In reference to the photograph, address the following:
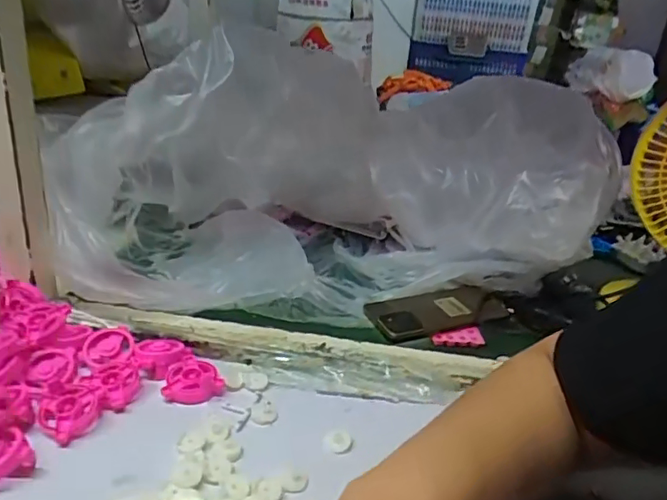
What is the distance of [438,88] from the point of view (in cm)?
214.7

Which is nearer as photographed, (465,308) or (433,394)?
(433,394)

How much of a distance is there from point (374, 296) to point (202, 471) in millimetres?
324

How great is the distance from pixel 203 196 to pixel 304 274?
191 millimetres

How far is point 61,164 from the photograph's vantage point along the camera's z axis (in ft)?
1.916

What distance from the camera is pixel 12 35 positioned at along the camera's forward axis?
48.5cm

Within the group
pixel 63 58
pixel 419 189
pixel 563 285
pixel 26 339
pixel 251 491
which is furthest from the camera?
pixel 63 58

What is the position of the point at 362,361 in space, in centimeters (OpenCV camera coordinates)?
(3.0, 11.5, 56.3)

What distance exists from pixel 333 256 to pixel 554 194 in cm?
28.6

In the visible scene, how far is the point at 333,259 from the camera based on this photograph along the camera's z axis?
0.717 meters

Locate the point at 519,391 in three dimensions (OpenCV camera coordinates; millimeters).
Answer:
(121, 93, 356)

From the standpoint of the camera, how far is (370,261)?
0.734 meters

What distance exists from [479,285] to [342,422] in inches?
11.73

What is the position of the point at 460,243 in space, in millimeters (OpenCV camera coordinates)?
(159, -9, 683)

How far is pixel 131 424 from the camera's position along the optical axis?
0.478 meters

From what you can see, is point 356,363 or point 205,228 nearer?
point 356,363

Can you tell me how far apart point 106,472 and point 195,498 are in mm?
82

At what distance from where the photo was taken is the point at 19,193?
0.536 meters

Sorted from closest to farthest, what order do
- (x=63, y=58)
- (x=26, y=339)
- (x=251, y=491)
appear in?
1. (x=251, y=491)
2. (x=26, y=339)
3. (x=63, y=58)

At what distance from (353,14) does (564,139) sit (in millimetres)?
1264

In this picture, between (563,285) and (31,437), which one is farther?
(563,285)

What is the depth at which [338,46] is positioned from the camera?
1866 mm

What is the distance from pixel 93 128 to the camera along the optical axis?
1.928 ft
